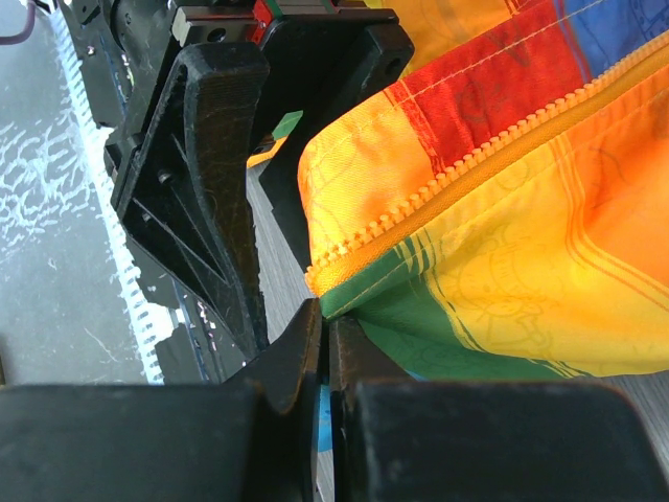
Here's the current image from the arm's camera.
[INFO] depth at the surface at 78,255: 43.5 cm
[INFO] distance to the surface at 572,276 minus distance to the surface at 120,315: -25.5 cm
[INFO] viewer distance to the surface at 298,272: 30.8 cm
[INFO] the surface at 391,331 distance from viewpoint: 13.8 cm
